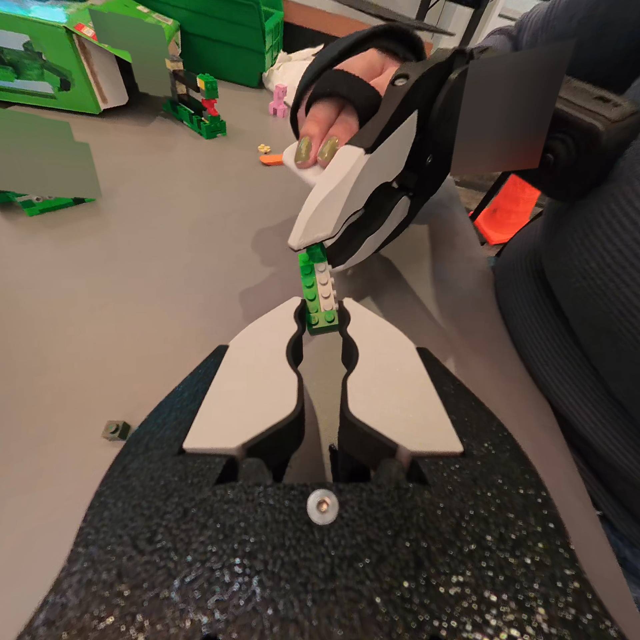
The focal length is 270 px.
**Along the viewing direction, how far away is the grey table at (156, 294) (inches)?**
Approx. 7.8 in

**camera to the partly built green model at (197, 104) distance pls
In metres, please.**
Approx. 0.345 m

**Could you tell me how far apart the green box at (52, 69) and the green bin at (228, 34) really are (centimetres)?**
Approx. 27.0 cm

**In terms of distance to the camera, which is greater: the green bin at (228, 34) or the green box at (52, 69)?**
The green bin

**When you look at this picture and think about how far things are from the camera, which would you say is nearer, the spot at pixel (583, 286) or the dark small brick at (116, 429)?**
The dark small brick at (116, 429)

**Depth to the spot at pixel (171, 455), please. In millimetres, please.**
Approx. 61 mm

